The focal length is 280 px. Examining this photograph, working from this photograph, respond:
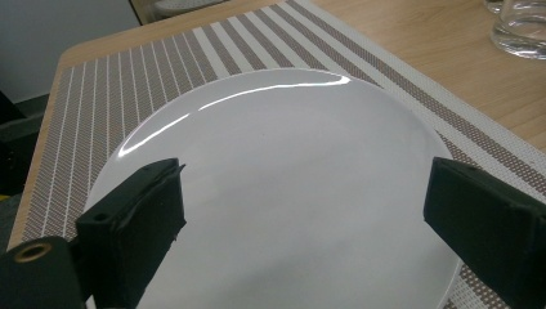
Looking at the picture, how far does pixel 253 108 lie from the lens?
0.210m

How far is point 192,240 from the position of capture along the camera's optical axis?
148mm

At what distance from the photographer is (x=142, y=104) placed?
0.245 metres

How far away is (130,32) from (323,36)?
248mm

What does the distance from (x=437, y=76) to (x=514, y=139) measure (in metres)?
0.076

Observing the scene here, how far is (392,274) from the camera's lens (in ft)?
0.397

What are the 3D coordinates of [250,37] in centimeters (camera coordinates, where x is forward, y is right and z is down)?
(30.5, -2.6, -12.7)

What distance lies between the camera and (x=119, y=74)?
28.7cm

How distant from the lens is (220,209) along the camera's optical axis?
15.8 cm

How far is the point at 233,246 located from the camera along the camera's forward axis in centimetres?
14.3

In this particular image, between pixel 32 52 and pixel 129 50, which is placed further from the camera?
pixel 32 52

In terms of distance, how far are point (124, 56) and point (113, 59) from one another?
0.038ft

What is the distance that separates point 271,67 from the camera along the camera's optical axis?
25.9 cm

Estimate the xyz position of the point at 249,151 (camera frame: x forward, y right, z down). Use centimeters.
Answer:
(18.5, -1.6, -0.2)

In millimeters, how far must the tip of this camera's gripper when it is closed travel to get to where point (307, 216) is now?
45

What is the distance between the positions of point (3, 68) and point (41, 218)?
145.9cm

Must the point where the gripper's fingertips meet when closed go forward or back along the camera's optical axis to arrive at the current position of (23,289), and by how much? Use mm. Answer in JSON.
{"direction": "back", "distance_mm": 68}

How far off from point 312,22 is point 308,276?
0.901ft

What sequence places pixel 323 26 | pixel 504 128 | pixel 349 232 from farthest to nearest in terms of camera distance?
pixel 323 26 → pixel 504 128 → pixel 349 232

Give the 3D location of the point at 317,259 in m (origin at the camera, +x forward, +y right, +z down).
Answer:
(0.134, 0.021, 0.051)

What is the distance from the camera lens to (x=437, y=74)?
0.735 feet

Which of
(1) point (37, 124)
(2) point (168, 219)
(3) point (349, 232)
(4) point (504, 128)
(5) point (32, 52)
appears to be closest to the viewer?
(2) point (168, 219)

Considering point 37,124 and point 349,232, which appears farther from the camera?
point 37,124

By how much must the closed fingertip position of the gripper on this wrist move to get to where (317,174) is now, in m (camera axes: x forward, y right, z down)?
(0.053, 0.016, 0.005)

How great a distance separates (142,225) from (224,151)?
12.1cm

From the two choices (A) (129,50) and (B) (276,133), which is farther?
(A) (129,50)

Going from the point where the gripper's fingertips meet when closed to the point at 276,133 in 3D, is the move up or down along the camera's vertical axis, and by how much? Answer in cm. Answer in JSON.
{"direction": "up", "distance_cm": 2.2}
